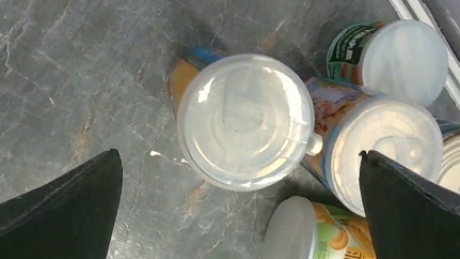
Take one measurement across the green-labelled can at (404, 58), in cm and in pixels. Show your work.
True size ≈ 8.8 cm
Edge pixels: (334, 39), (447, 70)
Size in the image = √((447 − 334)² + (70 − 39)²) = 117 px
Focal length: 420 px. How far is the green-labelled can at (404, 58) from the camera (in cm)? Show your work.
Depth = focal length × true size ÷ size in the image = 420 × 8.8 ÷ 117 = 31.6 cm
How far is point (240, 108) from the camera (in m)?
0.20
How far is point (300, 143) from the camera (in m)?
0.20
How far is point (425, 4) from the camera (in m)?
0.42
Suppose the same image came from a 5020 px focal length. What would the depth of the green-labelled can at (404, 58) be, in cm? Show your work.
Depth = focal length × true size ÷ size in the image = 5020 × 8.8 ÷ 117 = 377.6 cm
